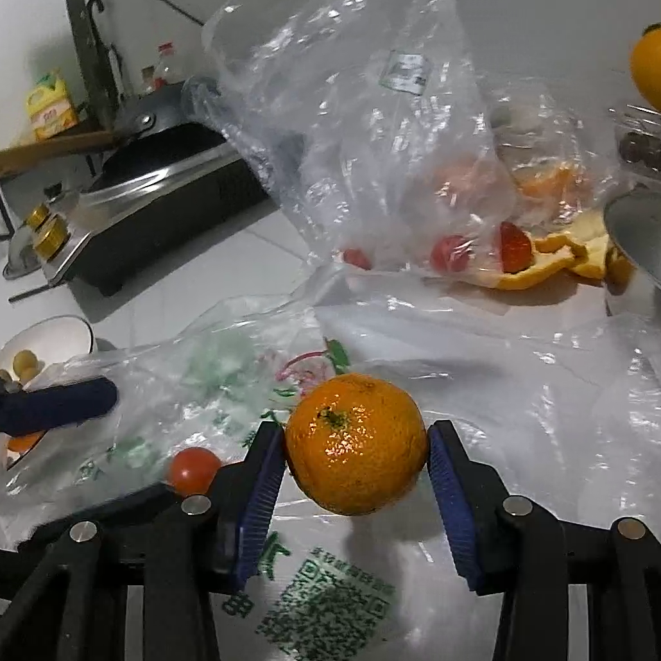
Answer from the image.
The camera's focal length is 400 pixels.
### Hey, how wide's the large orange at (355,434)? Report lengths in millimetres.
41

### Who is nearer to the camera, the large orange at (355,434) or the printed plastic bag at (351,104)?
large orange

